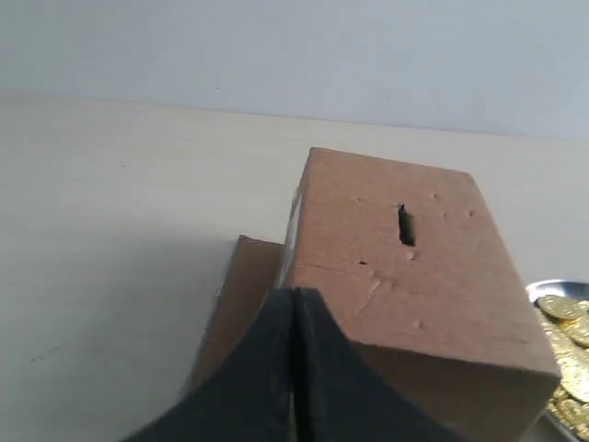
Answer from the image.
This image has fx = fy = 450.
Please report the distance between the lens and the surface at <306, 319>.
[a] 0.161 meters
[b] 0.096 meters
b
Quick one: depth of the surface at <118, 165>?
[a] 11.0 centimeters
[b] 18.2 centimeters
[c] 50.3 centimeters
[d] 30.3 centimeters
c
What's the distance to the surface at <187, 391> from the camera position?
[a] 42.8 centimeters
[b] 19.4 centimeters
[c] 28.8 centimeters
c
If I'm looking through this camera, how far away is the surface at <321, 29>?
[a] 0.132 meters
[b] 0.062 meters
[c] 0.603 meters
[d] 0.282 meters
c
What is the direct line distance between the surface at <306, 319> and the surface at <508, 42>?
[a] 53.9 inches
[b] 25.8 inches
b
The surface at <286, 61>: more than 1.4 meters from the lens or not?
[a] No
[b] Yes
a
